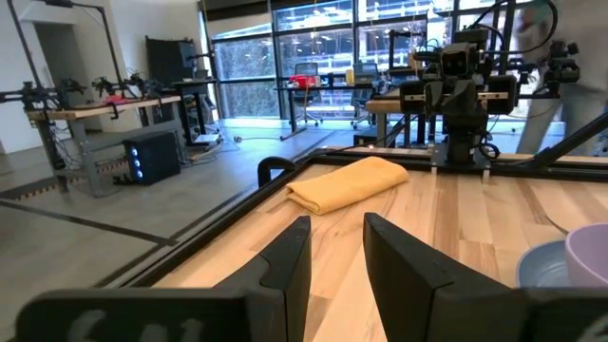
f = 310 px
Depth to the surface at 124,188, please. Answer in metres.
Answer: 3.10
What is the depth value of the surface at 419,17? Answer in metres.
Answer: 4.02
Please identify which of the surface at 310,45 and the surface at 521,228 is nearest the camera.
Answer: surface at 521,228
Tell which is farther away: the surface at 102,61 or the surface at 186,220.
Answer: surface at 102,61
Camera distance of the surface at 284,14? Answer in metres.
Answer: 4.75
Roughly how far is the surface at 419,17 from the surface at 186,220 in the actual scene? Answer in metres.
Answer: 3.80
